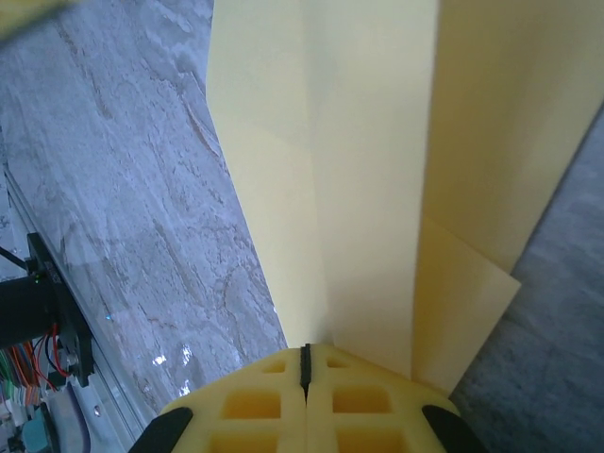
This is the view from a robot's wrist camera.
Euclidean distance the surface at (139, 226) to the surface at (550, 268): 167 millimeters
depth of the surface at (280, 66): 86 millimeters
the surface at (160, 373) z-depth: 192 millimeters
the surface at (550, 268) camera distance: 54 millimeters
the surface at (139, 226) range from camera: 175 millimeters
the surface at (34, 54) vs the surface at (256, 393) nearer: the surface at (256, 393)
